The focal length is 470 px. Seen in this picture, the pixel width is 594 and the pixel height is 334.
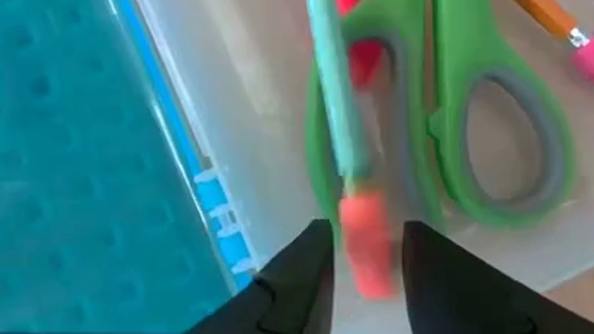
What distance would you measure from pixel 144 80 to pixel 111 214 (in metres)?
0.043

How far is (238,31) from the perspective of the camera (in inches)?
6.06

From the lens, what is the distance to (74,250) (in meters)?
0.150

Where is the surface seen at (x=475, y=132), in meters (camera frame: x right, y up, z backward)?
(0.054, 0.010, -0.138)

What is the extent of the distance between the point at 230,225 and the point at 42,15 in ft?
0.297

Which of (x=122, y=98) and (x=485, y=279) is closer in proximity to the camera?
(x=485, y=279)

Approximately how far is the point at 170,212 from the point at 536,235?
113 mm

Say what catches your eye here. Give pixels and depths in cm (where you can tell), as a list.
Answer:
- orange pencil (548, 21): 13.5 cm
- green pencil (328, 57)

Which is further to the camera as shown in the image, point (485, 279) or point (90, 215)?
point (90, 215)

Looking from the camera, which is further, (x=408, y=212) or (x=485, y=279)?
(x=408, y=212)

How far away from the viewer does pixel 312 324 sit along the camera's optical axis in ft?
0.228

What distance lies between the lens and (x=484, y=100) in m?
0.139

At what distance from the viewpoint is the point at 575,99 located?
14.2 cm

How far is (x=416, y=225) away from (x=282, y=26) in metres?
0.084

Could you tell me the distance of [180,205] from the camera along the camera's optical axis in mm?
148

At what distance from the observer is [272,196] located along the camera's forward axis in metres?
0.142

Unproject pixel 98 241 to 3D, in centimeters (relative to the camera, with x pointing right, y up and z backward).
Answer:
(-6.1, -2.3, -15.0)

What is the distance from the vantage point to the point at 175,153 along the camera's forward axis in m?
0.149
